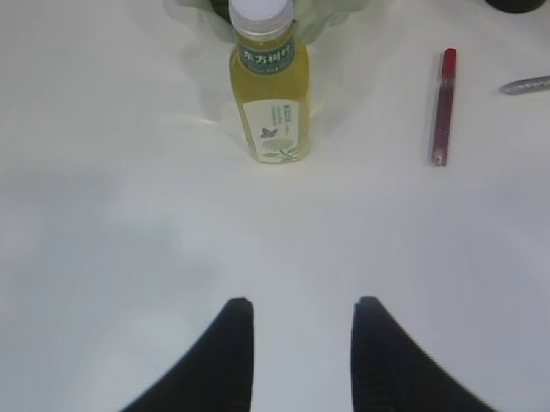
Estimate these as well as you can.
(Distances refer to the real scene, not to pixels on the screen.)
### Say how far the point at (462, 0) is from the point at (277, 187).
0.295 m

### Give the depth of the point at (488, 100) relative to the camera.
0.504 m

### Tell me which of the point at (199, 302) and the point at (462, 0) sits nearer to the lens.
The point at (199, 302)

### how far away is the point at (277, 187) from the camera in this shot
0.489 m

### So how far away from us is the point at (30, 307) in this picture?
0.468 m

### How far does the point at (538, 78) lie from the point of view of this shot?
0.502 m

